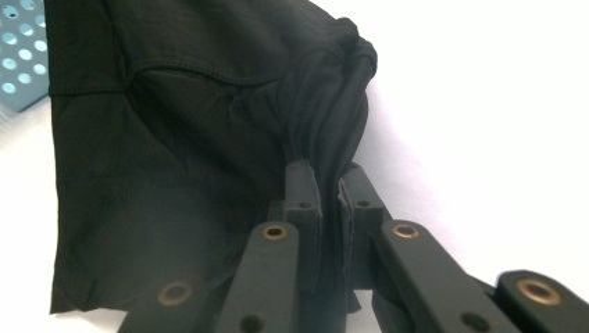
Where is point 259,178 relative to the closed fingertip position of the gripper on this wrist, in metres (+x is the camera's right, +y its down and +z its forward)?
(-0.027, 0.000, 0.043)

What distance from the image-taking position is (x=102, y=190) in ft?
0.55

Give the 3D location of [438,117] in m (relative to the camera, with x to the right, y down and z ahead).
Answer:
(0.094, -0.032, 0.196)

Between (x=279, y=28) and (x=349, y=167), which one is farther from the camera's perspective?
(x=279, y=28)

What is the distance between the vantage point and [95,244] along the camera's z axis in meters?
0.16

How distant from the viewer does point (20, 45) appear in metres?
0.26

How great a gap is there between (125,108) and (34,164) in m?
0.13

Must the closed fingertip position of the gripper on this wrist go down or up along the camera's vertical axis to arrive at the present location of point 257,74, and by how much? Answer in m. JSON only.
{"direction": "up", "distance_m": 0.055}

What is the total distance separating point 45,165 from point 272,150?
203 mm

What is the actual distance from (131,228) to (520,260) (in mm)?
193

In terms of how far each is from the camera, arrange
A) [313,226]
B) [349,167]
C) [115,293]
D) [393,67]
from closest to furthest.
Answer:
[313,226] → [349,167] → [115,293] → [393,67]

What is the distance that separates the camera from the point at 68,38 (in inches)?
7.28

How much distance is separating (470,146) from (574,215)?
58mm

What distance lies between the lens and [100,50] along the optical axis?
18.1cm

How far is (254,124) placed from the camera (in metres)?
0.16

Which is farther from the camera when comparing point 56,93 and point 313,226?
point 56,93

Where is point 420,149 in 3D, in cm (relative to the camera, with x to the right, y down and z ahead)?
(7.7, -1.0, 18.4)

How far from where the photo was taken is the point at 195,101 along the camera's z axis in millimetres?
163

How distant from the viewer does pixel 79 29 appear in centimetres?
18.5

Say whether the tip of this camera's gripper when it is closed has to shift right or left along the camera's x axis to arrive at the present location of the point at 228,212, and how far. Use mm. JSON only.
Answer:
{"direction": "left", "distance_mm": 44}

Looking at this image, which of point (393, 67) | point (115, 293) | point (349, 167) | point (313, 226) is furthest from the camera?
point (393, 67)

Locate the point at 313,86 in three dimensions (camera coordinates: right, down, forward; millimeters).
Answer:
(8, -34, 128)

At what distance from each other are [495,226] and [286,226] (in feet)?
0.42

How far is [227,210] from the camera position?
16.3 centimetres

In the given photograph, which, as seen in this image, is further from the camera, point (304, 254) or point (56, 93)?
point (56, 93)

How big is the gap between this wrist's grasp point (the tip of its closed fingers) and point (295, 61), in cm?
6.5

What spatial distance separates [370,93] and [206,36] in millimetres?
118
